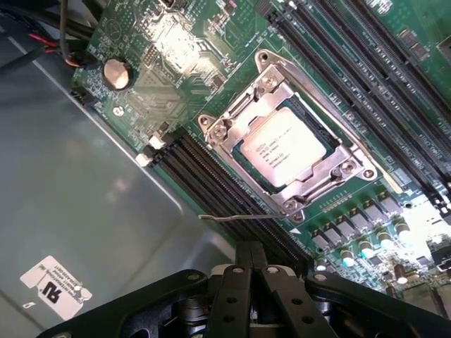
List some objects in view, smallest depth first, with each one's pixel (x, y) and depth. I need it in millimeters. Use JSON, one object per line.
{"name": "green motherboard", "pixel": [380, 70], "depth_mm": 141}
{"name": "black cable", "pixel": [13, 65], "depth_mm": 164}
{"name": "black cable", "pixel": [63, 46], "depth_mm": 167}
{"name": "silver CPU processor", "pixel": [277, 144], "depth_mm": 171}
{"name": "black cable", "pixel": [74, 29], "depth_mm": 198}

